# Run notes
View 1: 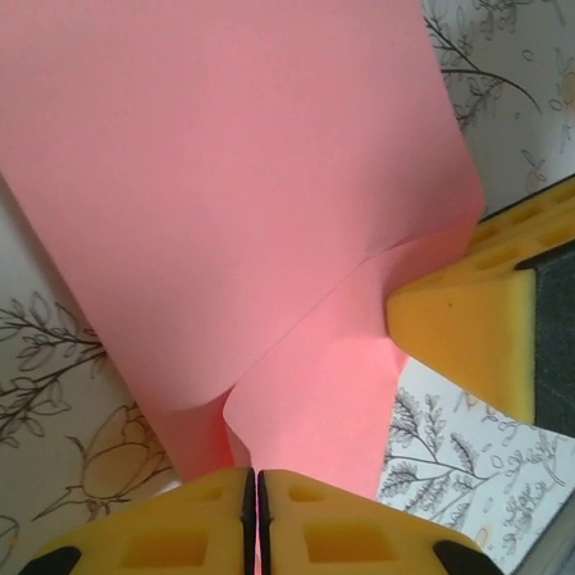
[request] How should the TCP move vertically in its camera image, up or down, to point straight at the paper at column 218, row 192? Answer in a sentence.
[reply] I'd say up.
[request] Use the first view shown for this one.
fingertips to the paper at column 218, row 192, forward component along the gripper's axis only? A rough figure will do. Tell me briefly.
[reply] About 3 centimetres, forward only.
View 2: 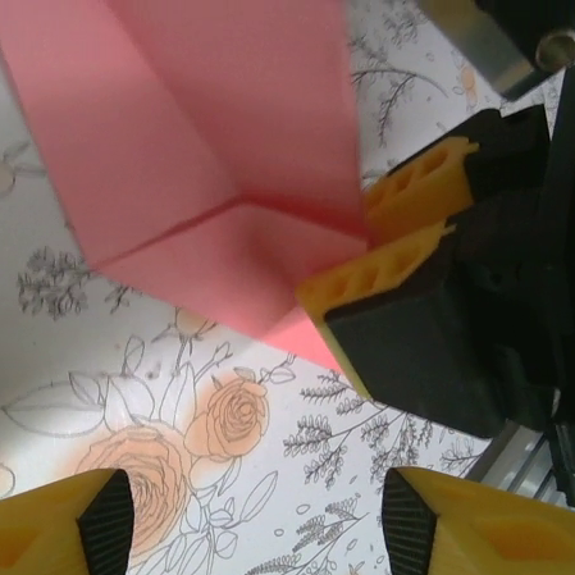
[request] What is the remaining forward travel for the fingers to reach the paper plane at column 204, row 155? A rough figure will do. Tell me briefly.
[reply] About 9 centimetres along the axis.
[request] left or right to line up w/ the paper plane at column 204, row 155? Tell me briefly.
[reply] Going by the photo, left.
